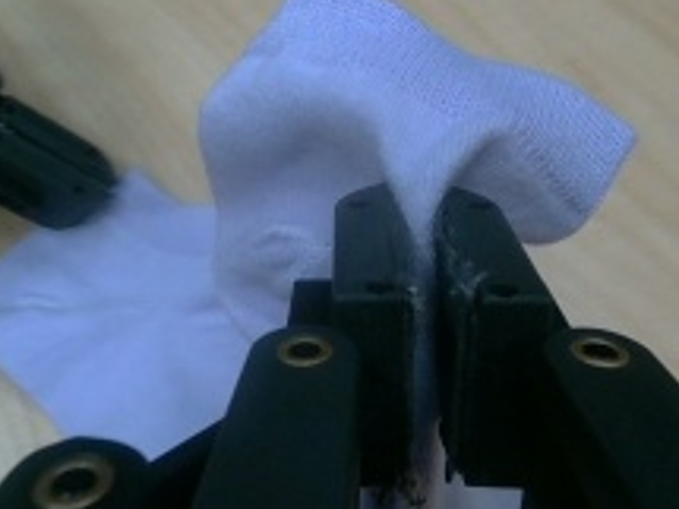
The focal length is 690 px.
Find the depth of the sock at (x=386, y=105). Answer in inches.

3.6 inches

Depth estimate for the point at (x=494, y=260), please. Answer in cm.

7.8 centimeters

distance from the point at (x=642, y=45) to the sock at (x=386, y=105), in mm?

228 millimeters

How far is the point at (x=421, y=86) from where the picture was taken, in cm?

9.1 centimeters

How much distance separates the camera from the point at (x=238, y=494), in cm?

5.4 centimeters

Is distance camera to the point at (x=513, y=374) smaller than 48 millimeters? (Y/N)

N

